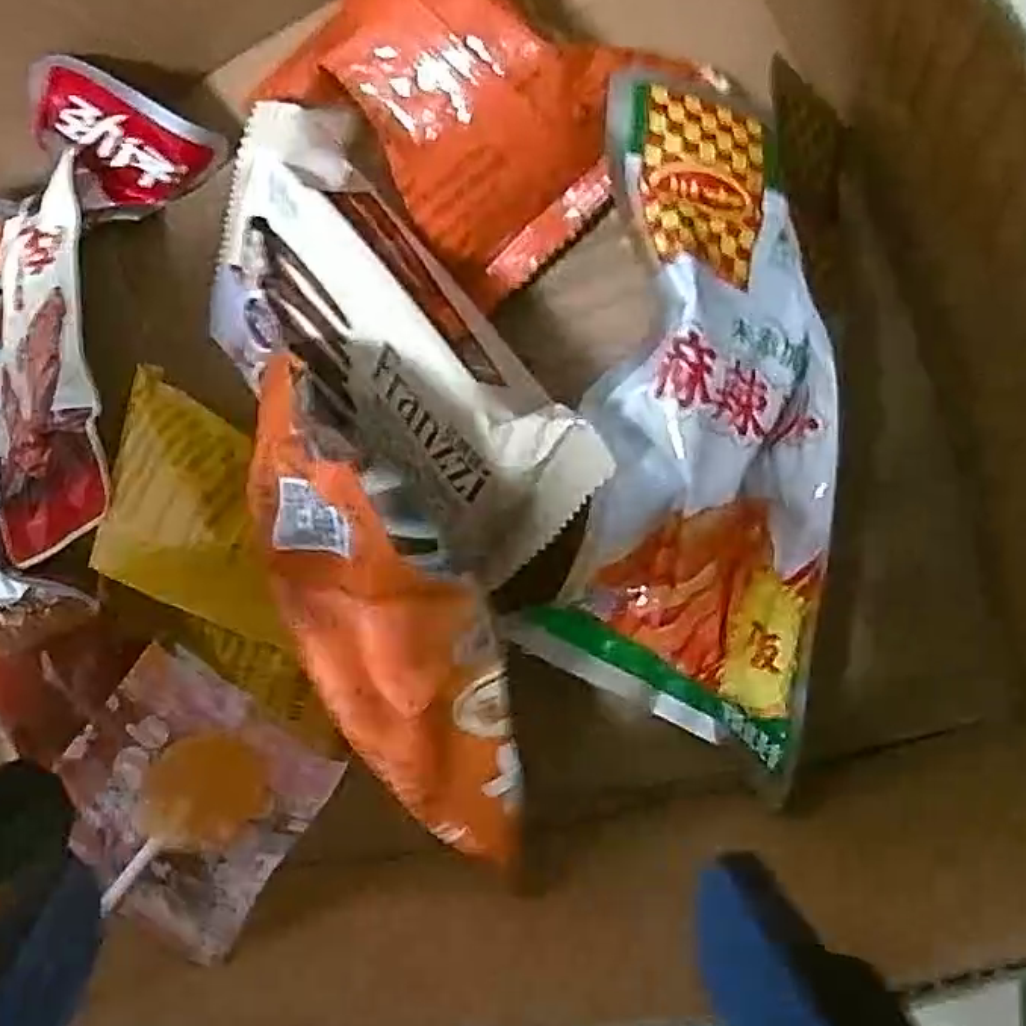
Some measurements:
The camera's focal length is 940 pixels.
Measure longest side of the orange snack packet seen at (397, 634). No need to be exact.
10 cm
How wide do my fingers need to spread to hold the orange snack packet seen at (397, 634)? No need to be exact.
4 cm
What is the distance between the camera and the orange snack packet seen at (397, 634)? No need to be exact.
18 cm
